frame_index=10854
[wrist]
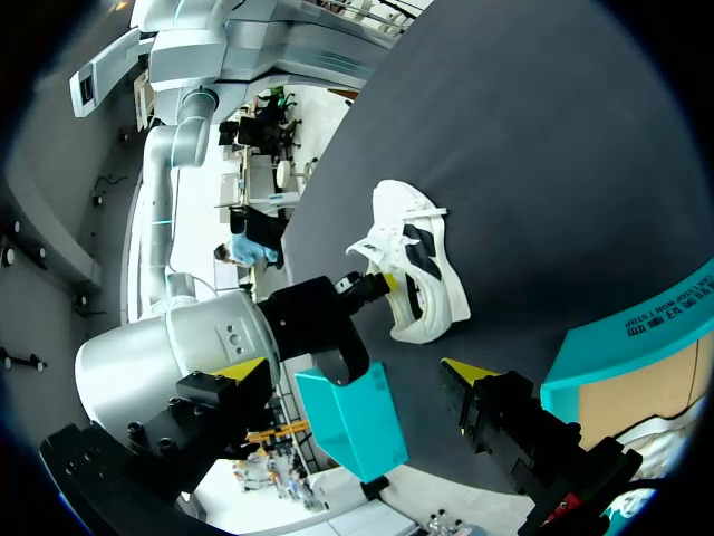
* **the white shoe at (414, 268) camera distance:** 12.5 inches.
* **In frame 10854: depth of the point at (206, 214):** 121.8 inches.
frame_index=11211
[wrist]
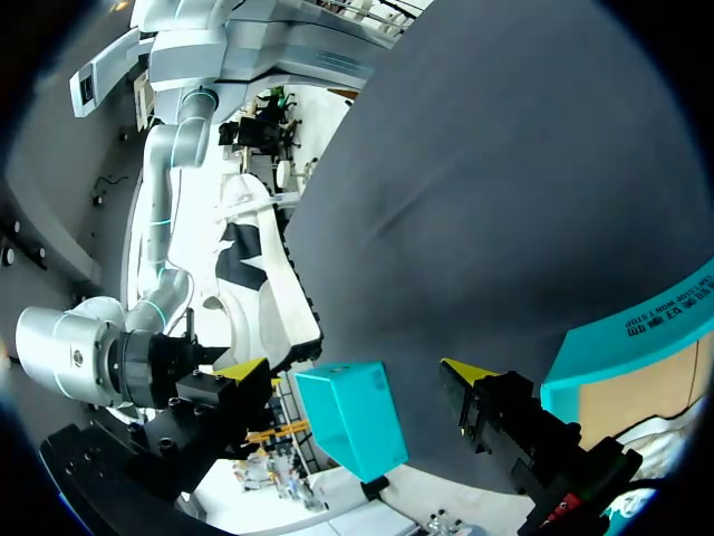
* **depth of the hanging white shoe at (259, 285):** 9.0 inches.
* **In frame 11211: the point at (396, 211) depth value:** 17.9 inches.
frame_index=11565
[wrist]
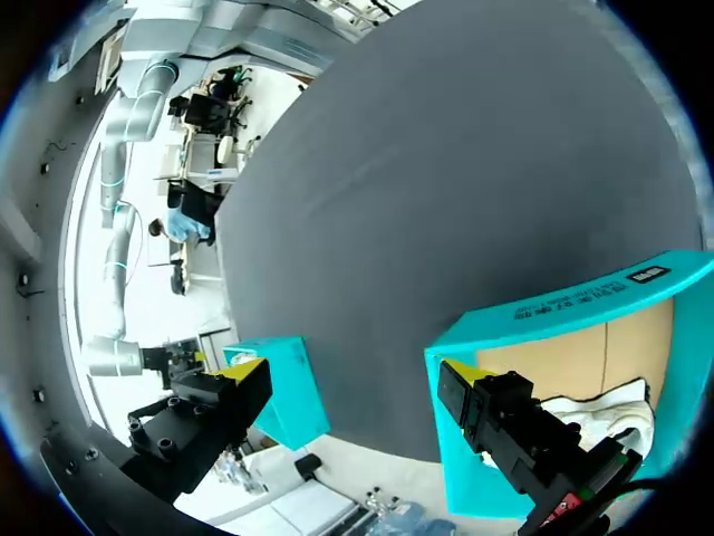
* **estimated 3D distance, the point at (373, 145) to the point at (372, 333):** 13.8 inches.
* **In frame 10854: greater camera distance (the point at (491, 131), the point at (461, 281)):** The point at (461, 281).
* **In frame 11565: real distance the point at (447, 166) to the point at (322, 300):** 14.7 inches.
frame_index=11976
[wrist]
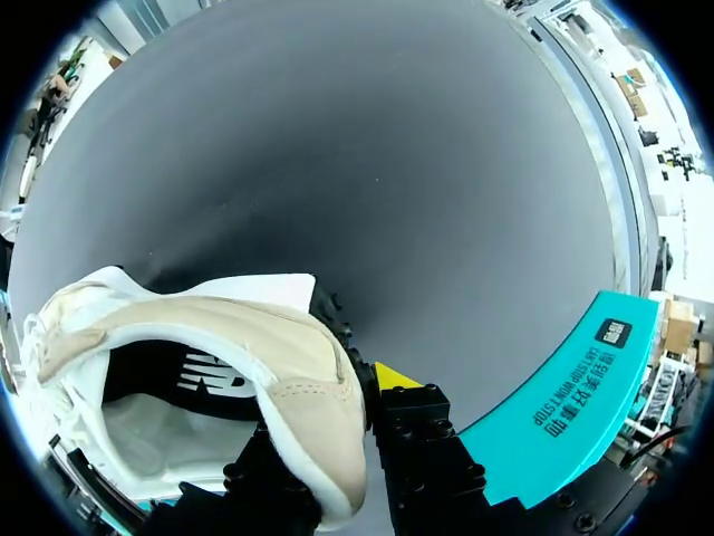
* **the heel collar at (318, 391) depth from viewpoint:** 2.6 inches.
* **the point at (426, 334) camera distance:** 7.2 inches.
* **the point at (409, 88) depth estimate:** 6.4 inches.
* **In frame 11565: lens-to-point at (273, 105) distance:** 82.8 inches.
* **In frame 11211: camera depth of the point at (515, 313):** 10.4 inches.
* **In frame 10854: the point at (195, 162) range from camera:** 17.7 inches.
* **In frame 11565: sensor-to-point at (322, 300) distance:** 20.6 inches.
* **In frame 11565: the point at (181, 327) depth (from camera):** 93.5 inches.
